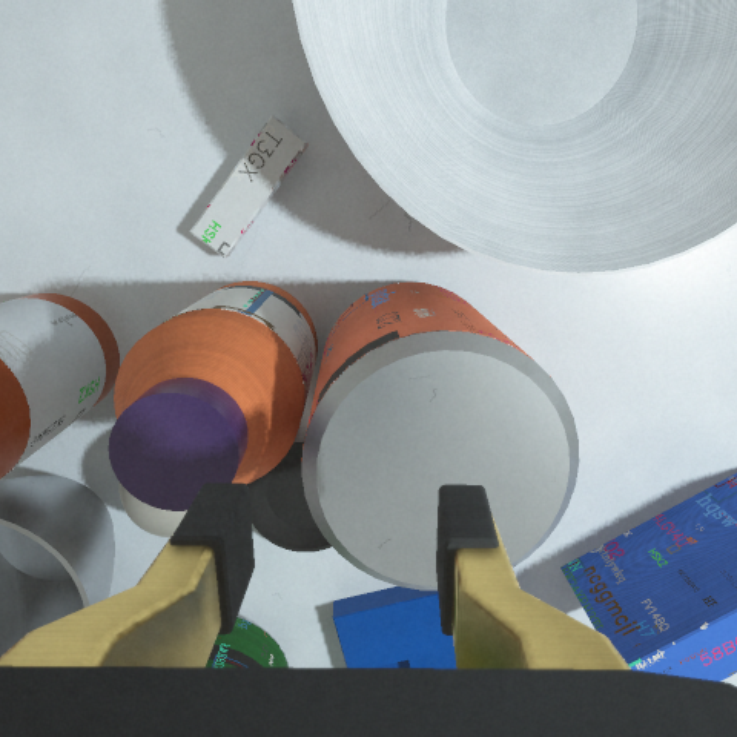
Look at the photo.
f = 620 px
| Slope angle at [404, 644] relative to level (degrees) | 0 |
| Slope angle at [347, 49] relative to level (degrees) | 52 |
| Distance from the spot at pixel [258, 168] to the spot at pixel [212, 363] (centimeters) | 10.1 |
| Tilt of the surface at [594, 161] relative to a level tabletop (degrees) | 47 |
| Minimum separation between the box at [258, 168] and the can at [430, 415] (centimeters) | 4.9 |
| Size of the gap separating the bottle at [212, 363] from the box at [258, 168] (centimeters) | 1.1 |
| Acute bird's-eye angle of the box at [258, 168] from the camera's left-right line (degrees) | 53 |
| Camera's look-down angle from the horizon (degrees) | 75 |
